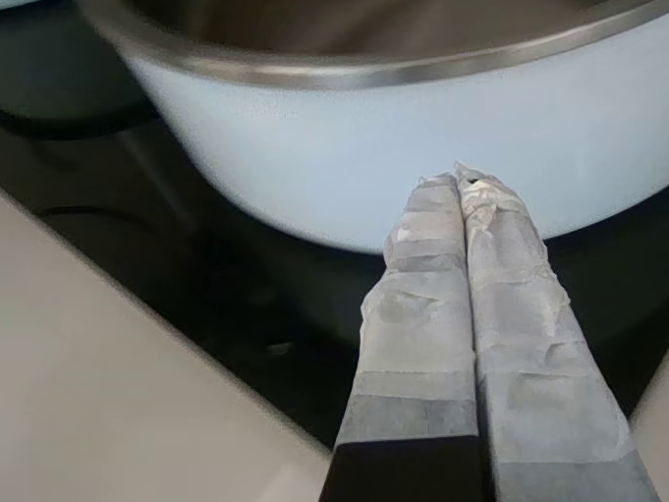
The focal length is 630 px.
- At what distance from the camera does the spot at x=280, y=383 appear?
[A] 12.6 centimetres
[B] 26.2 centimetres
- B
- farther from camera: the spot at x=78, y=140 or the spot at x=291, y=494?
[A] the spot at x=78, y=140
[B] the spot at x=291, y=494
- A
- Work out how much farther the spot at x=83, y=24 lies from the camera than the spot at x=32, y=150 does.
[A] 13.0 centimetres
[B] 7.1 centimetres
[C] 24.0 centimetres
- B
